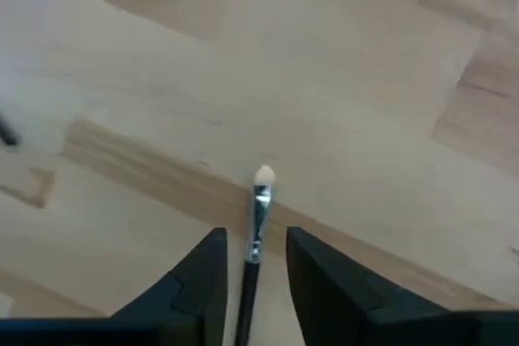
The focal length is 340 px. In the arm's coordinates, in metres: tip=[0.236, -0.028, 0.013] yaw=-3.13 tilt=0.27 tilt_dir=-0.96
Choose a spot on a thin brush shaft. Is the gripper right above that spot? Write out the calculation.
Thin brush shaft: pixel (251, 267)
Going straight down, the gripper lands at: (267, 224)
Offset right in the picture ≈ -0.006 m
Offset up in the picture ≈ -0.018 m
Picture right, in the arm's axes = (cos(yaw), sin(yaw)) = (cos(-3.13), sin(-3.13)) = (-1.000, -0.012)
Picture up, in the arm's axes = (-sin(yaw), cos(yaw)) = (0.012, -1.000)
Move = offset right × picture right + offset up × picture up = -0.006 × (-1.000, -0.012) + (-0.018) × (0.012, -1.000) = (0.006, 0.018) m
New position = tip + move = (0.236, -0.028) + (0.006, 0.018) = (0.242, -0.010) m
Length of the move = √(0.006² + 0.018²) = 0.019 m
Lined up (within 0.02 m)? 0.019 < 0.02, so yes
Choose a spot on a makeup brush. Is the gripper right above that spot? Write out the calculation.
Makeup brush: pixel (264, 180)
Going straight down, the gripper lands at: (267, 224)
Offset right in the picture ≈ -0.002 m
Offset up in the picture ≈ 0.018 m
Picture right, in the arm's axes = (cos(yaw), sin(yaw)) = (cos(-3.13), sin(-3.13)) = (-1.000, -0.012)
Picture up, in the arm's axes = (-sin(yaw), cos(yaw)) = (0.012, -1.000)
Move = offset right × picture right + offset up × picture up = -0.002 × (-1.000, -0.012) + 0.018 × (0.012, -1.000) = (0.002, -0.018) m
New position = tip + move = (0.236, -0.028) + (0.002, -0.018) = (0.238, -0.046) m
Length of the move = √(0.002² + (-0.018)²) = 0.018 m
Lined up (within 0.02 m)? 0.018 < 0.02, so yes
